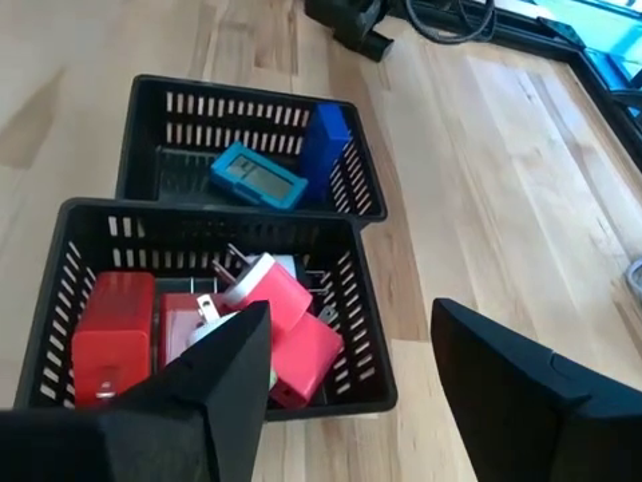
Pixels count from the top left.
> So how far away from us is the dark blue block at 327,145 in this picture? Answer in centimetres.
roughly 28.2 centimetres
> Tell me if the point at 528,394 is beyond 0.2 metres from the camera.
nope
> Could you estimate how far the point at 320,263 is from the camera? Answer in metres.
roughly 0.268 metres
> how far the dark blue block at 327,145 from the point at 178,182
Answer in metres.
roughly 0.106 metres
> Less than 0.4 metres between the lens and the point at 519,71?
nope
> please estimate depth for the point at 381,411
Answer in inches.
roughly 7.4 inches
